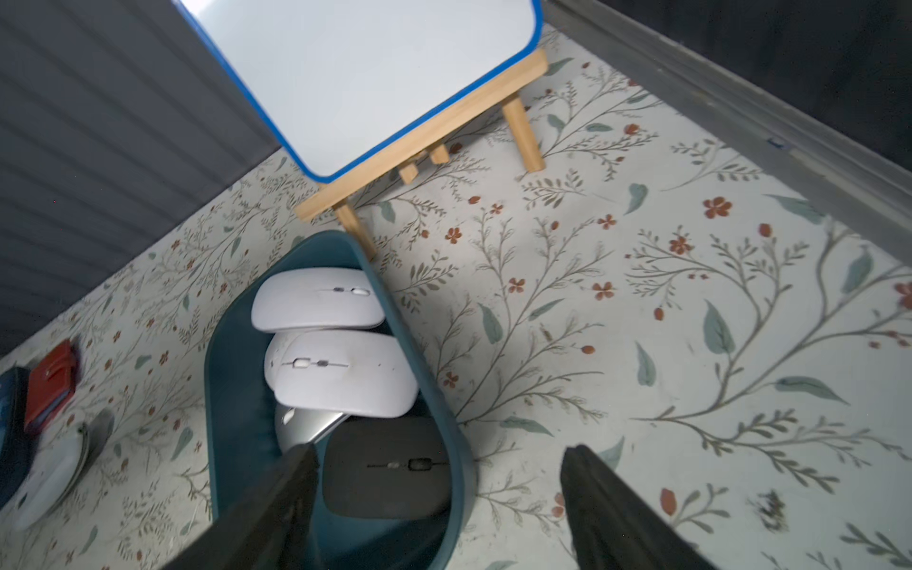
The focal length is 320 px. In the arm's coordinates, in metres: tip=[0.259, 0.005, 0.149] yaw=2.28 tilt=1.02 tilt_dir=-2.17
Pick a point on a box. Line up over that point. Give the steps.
Box: pixel (237, 375)
Where the gripper would land: (527, 466)
Gap right in the picture ≈ -0.240 m
Gap up in the picture ≈ 0.065 m
Picture right, in the arm's axes = (cos(yaw), sin(yaw)) = (cos(2.28), sin(2.28)) = (-0.651, 0.759)
Picture up, in the arm's axes = (-sin(yaw), cos(yaw)) = (-0.759, -0.651)
Move = gap right × picture right + gap up × picture up = -0.240 × (-0.651, 0.759) + 0.065 × (-0.759, -0.651) = (0.107, -0.224) m
New position = tip + move = (0.259, 0.005) + (0.107, -0.224) = (0.366, -0.219) m
Distance to move = √(0.107² + (-0.224)²) = 0.248 m
Already lined up (within 0.02 m)? 0.248 ≥ 0.02, so no
